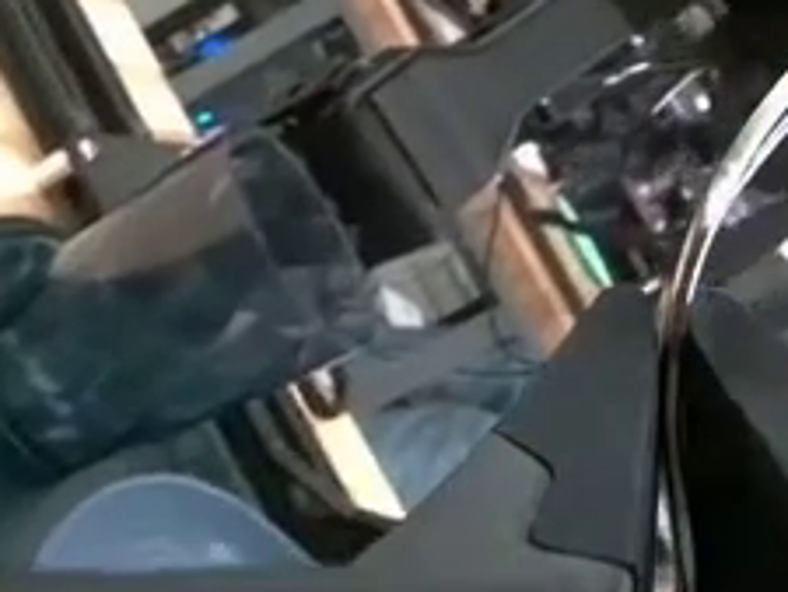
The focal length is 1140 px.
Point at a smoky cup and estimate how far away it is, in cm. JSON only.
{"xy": [180, 327], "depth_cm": 36.1}
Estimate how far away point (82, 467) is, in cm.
39.8
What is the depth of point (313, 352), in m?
0.37
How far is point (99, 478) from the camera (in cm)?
41.1
